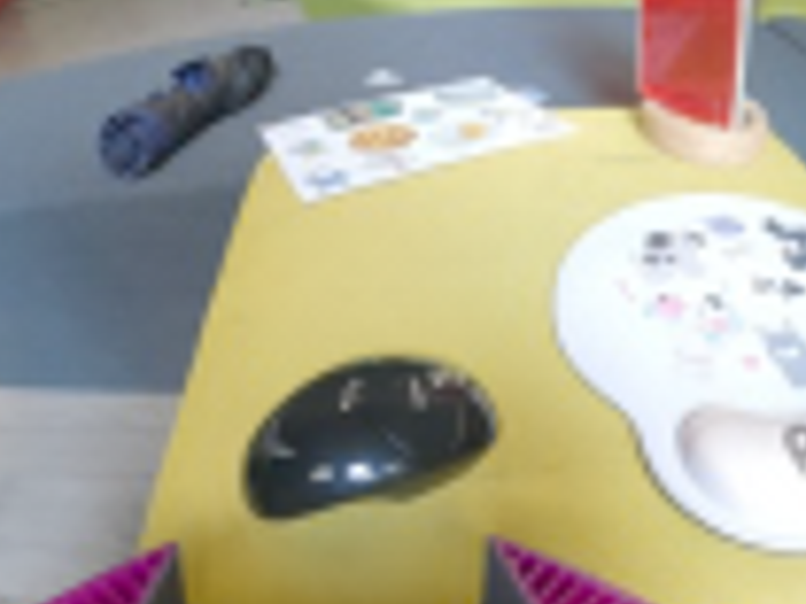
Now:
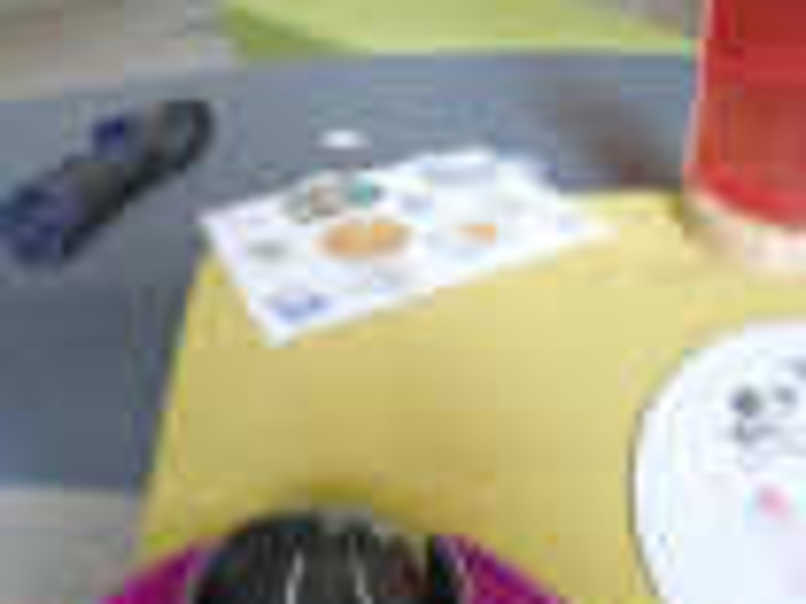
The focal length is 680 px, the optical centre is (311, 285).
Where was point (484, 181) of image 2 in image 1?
[482, 100]
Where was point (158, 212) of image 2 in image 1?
[226, 136]
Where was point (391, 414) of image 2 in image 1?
[385, 243]
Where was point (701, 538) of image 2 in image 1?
[602, 320]
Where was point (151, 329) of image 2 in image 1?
[221, 227]
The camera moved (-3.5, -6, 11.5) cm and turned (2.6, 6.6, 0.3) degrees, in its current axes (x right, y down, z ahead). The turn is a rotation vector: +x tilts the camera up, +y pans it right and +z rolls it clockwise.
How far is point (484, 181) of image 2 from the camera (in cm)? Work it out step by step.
In image 1: (482, 100)
Lens distortion: too large to triangulate
Depth by eye: about 42.9 cm
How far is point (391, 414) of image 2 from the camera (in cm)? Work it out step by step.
In image 1: (385, 243)
Lens distortion: small
Corrected for the turn = (385, 243) rotated by (-2.6, -6.6, -0.3) degrees = (306, 274)
Disparity in y = 274 - 414 = -140 px
Pixels from centre = 274 - 285 = -11 px
Depth = (focal length * move down - pixels from centre * move ahead) / disparity = (680 * (-6) - (-11) * 11.5) / (-140) = (-4080 - (-126.5)) / (-140) = -3953.5 / (-140) = 28.2 cm
